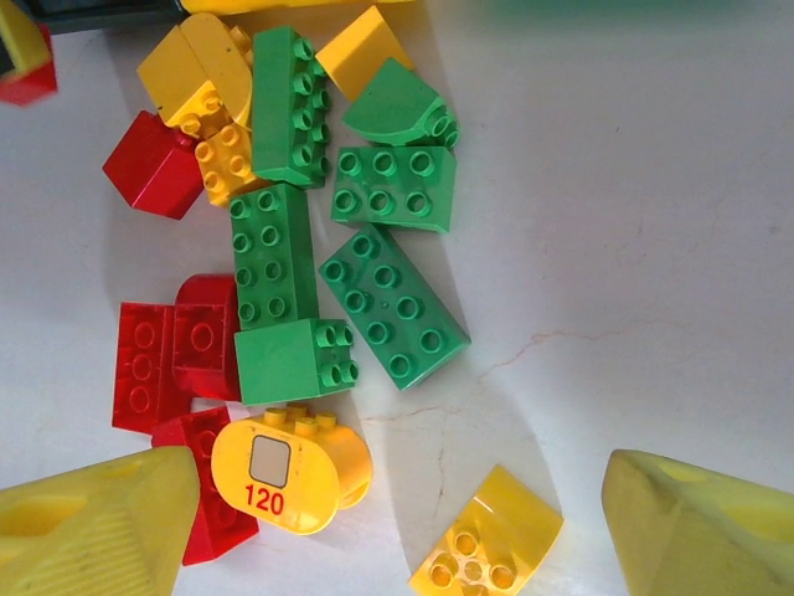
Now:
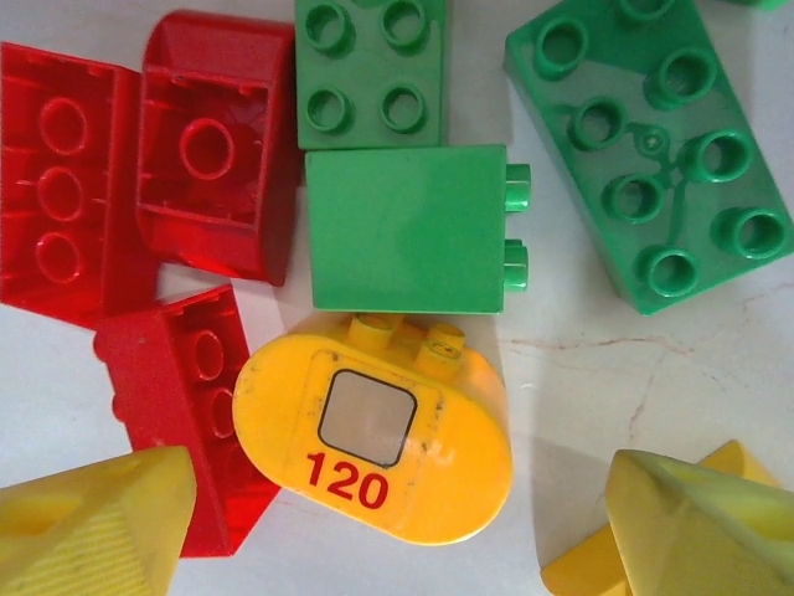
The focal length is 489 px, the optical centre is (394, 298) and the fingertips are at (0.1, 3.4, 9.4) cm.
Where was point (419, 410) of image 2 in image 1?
[292, 452]
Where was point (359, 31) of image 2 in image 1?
[257, 276]
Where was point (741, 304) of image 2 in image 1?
[477, 380]
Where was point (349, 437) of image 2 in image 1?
[263, 473]
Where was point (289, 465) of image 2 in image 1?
[237, 494]
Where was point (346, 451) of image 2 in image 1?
[263, 481]
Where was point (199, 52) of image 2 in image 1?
[198, 294]
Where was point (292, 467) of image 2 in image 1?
[239, 495]
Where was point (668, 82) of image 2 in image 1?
[377, 279]
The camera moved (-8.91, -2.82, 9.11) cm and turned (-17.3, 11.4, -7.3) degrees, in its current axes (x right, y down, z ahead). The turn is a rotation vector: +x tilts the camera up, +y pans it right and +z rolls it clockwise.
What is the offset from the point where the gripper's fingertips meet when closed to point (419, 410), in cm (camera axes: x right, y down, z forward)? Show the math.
Match in image 1: (292, 452)
Lens distortion: small
Without the rotation = (292, 452) rotated by (17.3, -11.4, 7.3) degrees = (181, 284)
Disparity in x = 181 - 419 = -238 px
Pixels from centre = 181 - 394 = -213 px
Depth = (focal length * move right - pixels from centre * move ahead) / disparity = (489 * (-8.91) - (-213) * 9.11) / (-238) = (-4356.99 - (-1940.43)) / (-238) = -2416.56 / (-238) = 10.2 cm
Right of the camera = (x - centre x) * depth / focal length = (419 - 394) * 10.2 / 489 = 0.5 cm
Down from the camera = (y - centre y) * depth / focal length = (410 - 298) * 10.2 / 489 = 2.3 cm
From the fingertips = (right, down, depth) - fingertips = (0.5, 2.3, 10.2) - (0.1, 3.4, 9.4) = (0.4, -1.1, 0.8) cm
Is that point where the fingertips would close? maybe
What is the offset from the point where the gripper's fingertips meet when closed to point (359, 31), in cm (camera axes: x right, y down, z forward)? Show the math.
Match in image 1: (257, 276)
Lens distortion: small
Without the rotation = (257, 276) rotated by (17.3, -11.4, 7.3) degrees = (144, 85)
Disparity in x = 144 - 359 = -215 px
Pixels from centre = 144 - 394 = -250 px
Depth = (focal length * move right - pixels from centre * move ahead) / disparity = (489 * (-8.91) - (-250) * 9.11) / (-215) = (-4356.99 - (-2277.5)) / (-215) = -2079.49 / (-215) = 9.7 cm
Right of the camera = (x - centre x) * depth / focal length = (359 - 394) * 9.7 / 489 = -0.7 cm
Down from the camera = (y - centre y) * depth / focal length = (31 - 298) * 9.7 / 489 = -5.3 cm
From the fingertips = (right, down, depth) - fingertips = (-0.7, -5.3, 9.7) - (0.1, 3.4, 9.4) = (-0.8, -8.7, 0.3) cm
Is that point where the fingertips would close? no
